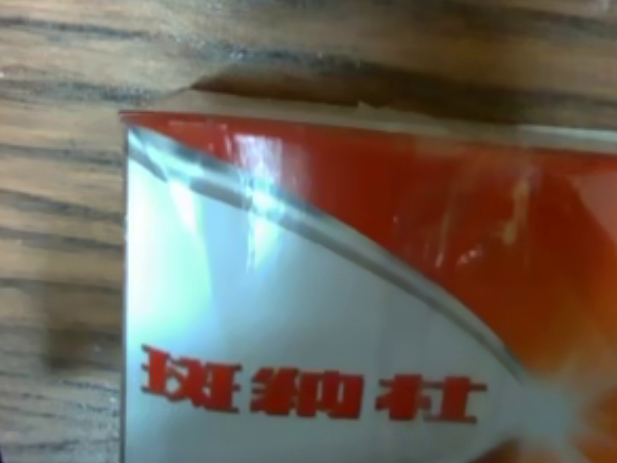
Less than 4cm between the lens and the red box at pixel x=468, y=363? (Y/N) N
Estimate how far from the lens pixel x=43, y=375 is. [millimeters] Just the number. 112
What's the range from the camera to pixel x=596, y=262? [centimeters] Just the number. 6.6
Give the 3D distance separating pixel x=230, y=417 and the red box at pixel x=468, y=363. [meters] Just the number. 0.026
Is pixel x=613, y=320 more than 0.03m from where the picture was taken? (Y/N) Y
